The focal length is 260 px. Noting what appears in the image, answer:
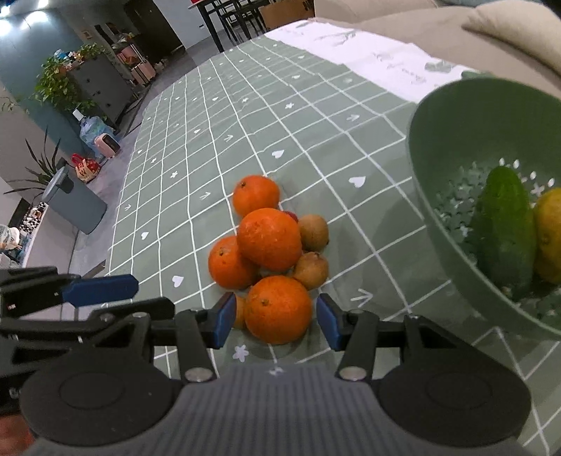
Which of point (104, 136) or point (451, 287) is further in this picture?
point (104, 136)

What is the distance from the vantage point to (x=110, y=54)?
113.46 inches

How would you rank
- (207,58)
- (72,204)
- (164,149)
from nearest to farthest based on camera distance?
1. (164,149)
2. (72,204)
3. (207,58)

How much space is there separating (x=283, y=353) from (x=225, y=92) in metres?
0.485

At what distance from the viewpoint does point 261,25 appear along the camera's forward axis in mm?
2374

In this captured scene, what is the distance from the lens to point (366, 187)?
214mm

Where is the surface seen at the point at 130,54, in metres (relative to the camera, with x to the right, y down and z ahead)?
(-2.561, -3.194, 3.216)

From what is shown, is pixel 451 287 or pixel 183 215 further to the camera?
pixel 183 215

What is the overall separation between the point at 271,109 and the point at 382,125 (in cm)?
17.0

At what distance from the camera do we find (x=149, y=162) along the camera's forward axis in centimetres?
42.6

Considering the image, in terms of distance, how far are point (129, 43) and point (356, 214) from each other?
5.316 meters

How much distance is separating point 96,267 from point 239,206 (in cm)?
122.7

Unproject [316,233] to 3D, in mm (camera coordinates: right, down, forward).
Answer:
(29, -3, 190)

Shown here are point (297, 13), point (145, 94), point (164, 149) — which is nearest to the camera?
point (164, 149)

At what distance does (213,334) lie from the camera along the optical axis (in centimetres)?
8.8

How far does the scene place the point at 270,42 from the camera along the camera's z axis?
58.7cm

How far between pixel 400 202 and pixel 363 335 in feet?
0.486

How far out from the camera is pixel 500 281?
72 millimetres

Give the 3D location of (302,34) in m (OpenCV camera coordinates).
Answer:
(0.068, -0.538, 0.544)

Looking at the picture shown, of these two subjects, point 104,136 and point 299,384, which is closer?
point 299,384

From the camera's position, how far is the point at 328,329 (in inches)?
4.06

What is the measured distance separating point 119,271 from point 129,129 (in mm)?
2469

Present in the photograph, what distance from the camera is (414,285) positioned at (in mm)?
158
